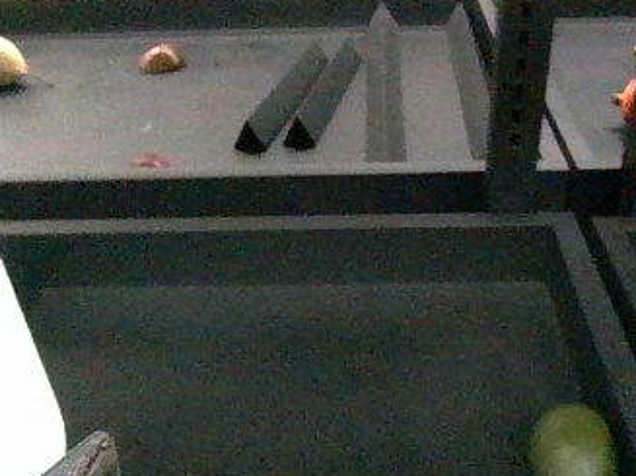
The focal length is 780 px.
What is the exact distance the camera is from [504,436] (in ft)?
2.08

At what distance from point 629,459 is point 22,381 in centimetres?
46.7

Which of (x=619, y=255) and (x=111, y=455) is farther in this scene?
(x=619, y=255)

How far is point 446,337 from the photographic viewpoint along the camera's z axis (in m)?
0.76

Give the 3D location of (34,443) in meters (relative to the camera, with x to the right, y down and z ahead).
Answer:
(-0.072, 0.053, 0.198)

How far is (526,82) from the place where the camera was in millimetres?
755

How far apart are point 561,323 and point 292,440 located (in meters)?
0.29

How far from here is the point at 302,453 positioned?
2.053 feet

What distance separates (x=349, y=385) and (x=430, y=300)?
0.517 feet

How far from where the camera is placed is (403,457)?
0.62 m

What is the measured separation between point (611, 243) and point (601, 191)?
88 millimetres

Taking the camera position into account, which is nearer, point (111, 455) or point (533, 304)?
point (111, 455)

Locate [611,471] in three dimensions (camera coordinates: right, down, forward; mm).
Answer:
(217, 172, 547)

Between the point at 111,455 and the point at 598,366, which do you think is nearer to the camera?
the point at 111,455

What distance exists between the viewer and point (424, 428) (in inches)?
25.52

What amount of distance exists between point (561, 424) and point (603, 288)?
0.569 ft

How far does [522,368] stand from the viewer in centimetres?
70.6

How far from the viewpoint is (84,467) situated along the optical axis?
0.294 feet

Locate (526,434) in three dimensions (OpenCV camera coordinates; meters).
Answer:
(0.175, 0.166, 0.633)

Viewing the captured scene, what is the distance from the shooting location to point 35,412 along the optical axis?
8.13 inches

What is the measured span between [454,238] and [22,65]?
624mm

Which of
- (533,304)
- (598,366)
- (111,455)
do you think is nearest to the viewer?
(111,455)

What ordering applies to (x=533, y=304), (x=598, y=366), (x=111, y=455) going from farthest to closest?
(x=533, y=304) → (x=598, y=366) → (x=111, y=455)
